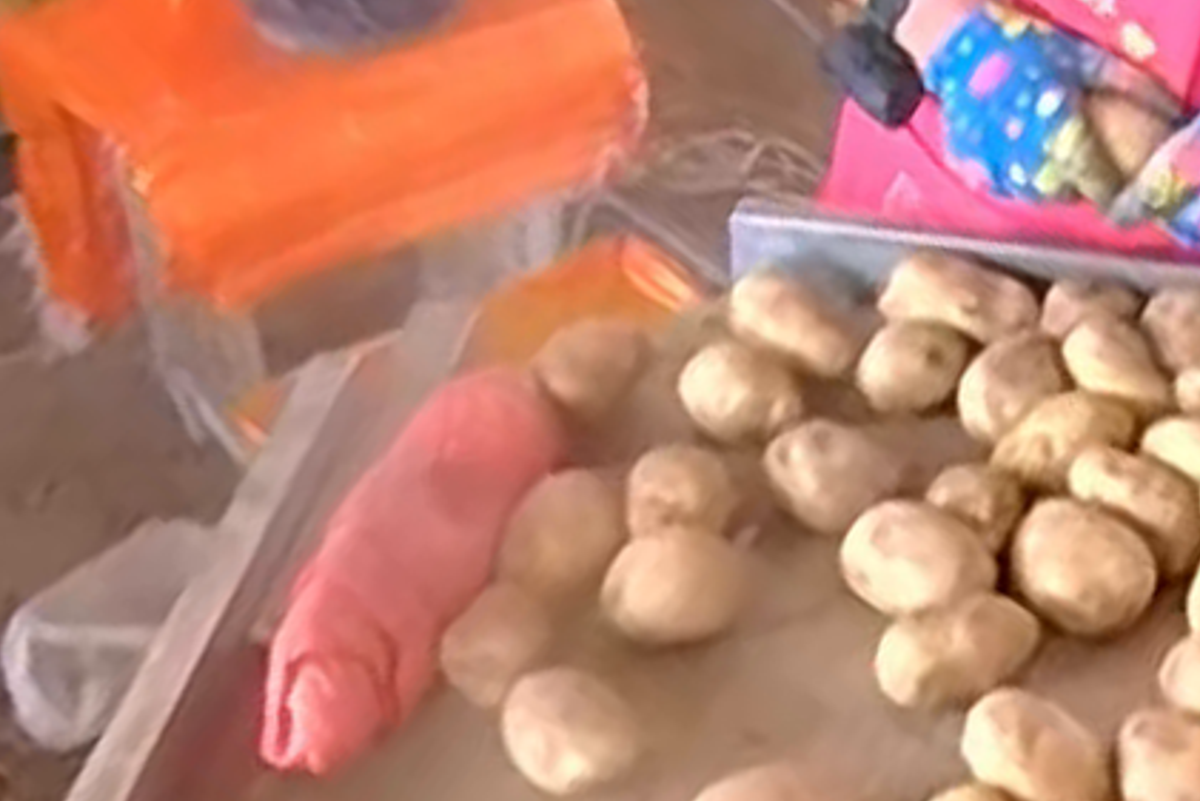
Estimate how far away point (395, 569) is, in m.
0.95
